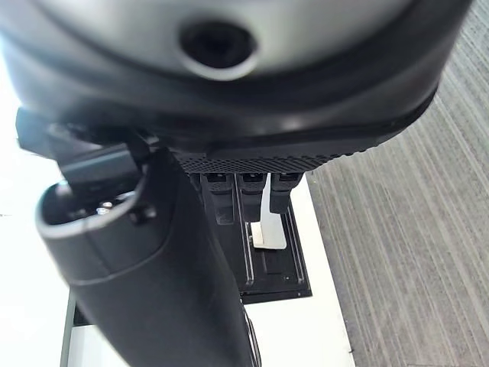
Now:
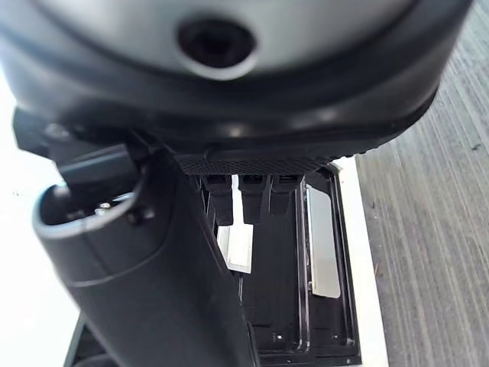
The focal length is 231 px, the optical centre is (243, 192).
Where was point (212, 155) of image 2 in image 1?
on the gripper
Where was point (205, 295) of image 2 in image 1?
on the gripper
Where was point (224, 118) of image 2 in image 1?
on the gripper
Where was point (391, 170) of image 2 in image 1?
hidden
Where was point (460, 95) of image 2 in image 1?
hidden
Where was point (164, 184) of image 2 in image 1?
on the gripper
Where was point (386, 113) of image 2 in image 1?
on the gripper
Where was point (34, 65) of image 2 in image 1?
on the gripper
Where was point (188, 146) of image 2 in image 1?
on the gripper
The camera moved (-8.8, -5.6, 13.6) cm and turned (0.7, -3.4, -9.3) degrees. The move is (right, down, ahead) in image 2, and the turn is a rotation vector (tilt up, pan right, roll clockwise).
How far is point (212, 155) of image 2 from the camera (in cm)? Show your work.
Same point in image 1: it moves with the camera, so can't triangulate
Depth by eye ~ 7.2 cm
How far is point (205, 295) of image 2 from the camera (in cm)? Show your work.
Same point in image 1: it moves with the camera, so can't triangulate
Depth by eye ~ 6.3 cm
